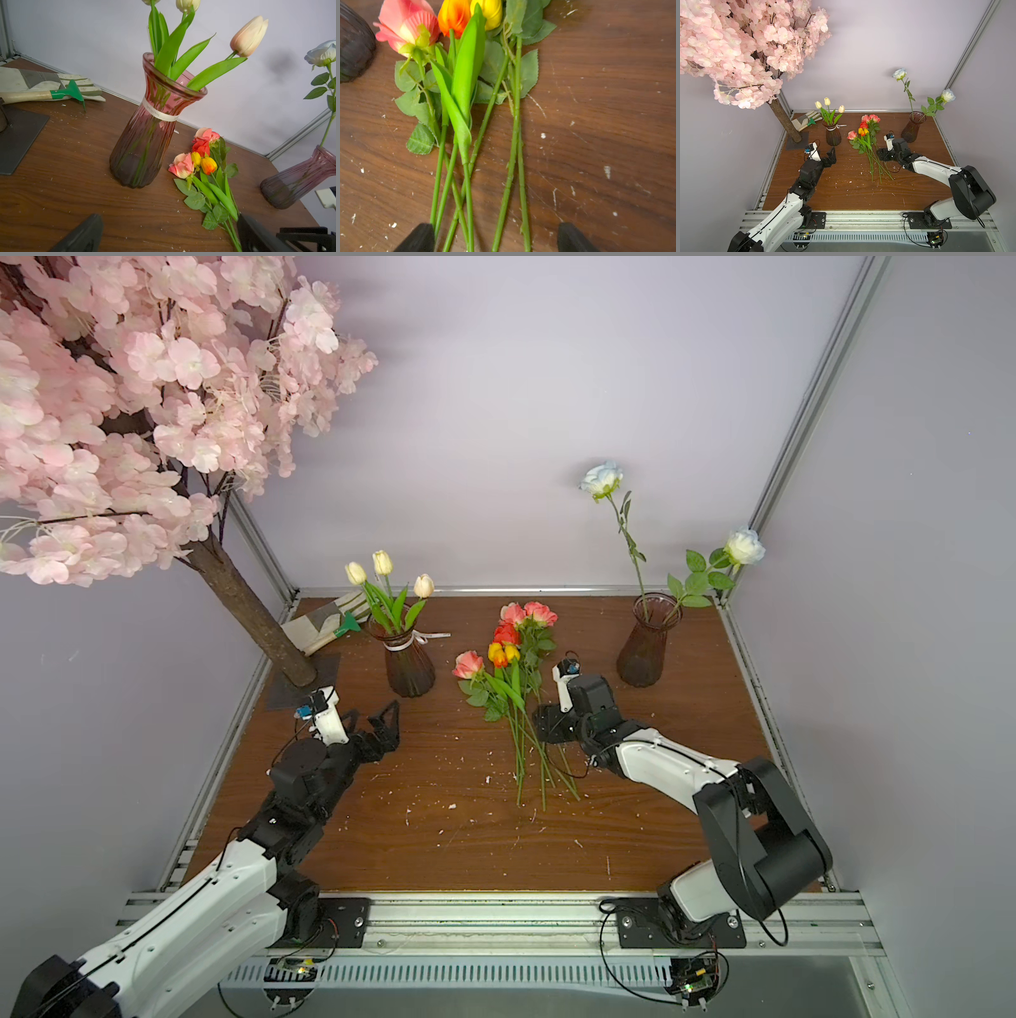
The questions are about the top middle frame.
the yellow tulip located at <488, 2> offset left or right of the fingertips - 0.2 centimeters right
the orange tulip located at <454, 11> lateral side vs the fingertips - Left
the orange tulip located at <454, 11> along-axis offset from the gripper tips - 15.4 centimeters
the yellow tulip located at <488, 2> forward distance from tips along the tool axis - 16.3 centimeters
